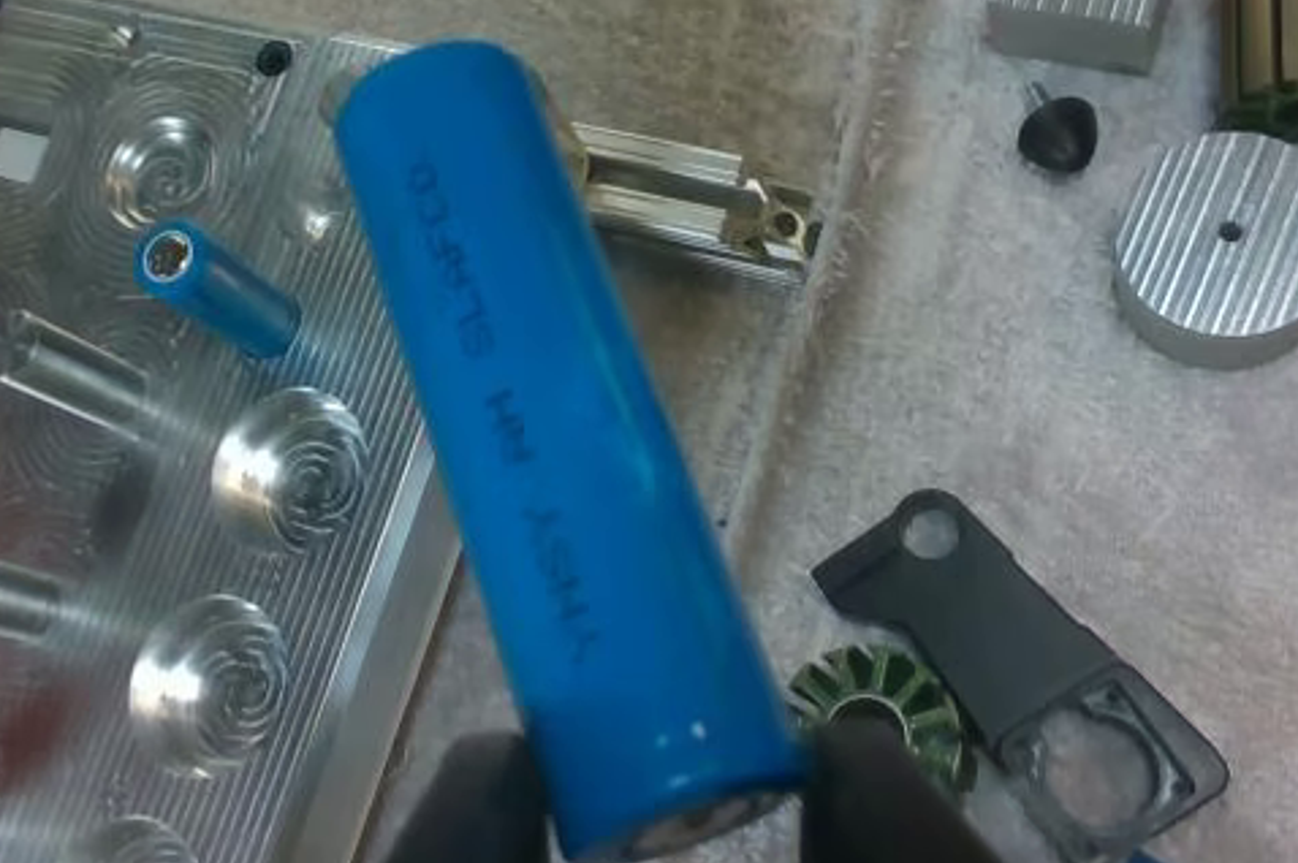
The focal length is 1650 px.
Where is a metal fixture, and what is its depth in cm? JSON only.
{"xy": [1234, 232], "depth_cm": 37.5}
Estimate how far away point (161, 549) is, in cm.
39.8
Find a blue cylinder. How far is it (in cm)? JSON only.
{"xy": [636, 666], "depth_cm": 9.6}
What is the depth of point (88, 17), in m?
0.452
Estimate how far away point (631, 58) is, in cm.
46.6
